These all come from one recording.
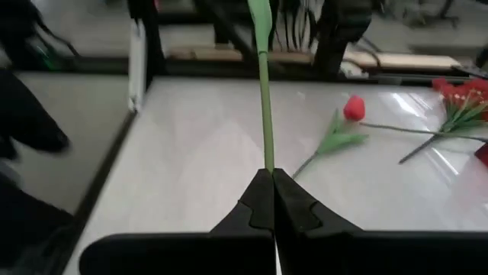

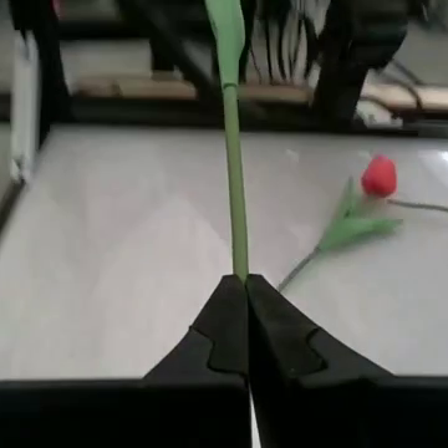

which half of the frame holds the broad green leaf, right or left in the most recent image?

right

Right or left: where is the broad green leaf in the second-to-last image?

right

